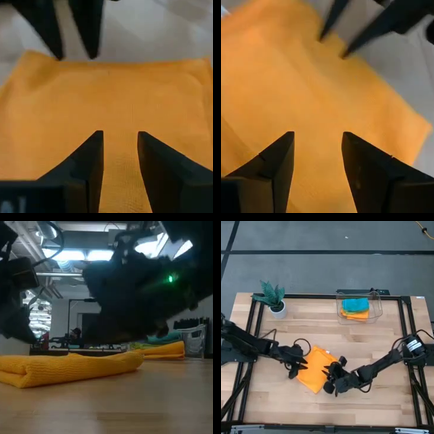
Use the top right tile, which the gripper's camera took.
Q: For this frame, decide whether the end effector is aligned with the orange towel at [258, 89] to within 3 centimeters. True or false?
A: False.
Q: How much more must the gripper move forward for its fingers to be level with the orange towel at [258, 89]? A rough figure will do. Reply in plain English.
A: Moving straight along its axis, the tool tip reaches the level of the orange towel at [258, 89] after 5 centimeters.
